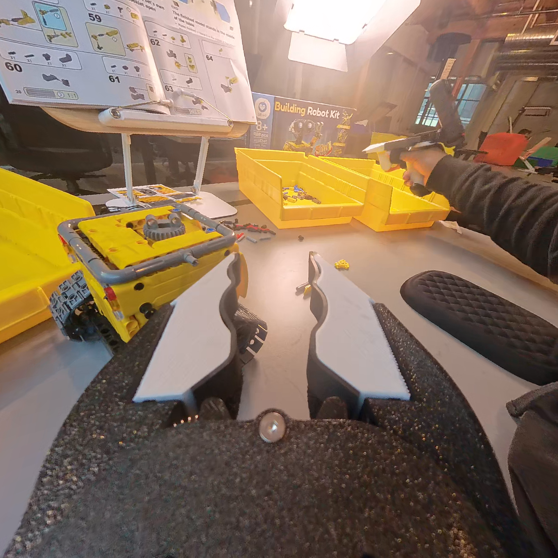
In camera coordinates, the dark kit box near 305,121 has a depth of 66.5 centimeters.
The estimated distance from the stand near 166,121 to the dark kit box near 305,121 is 44.7 centimeters.
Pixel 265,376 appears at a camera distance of 21.3 centimeters.
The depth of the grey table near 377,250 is 45.3 centimeters.
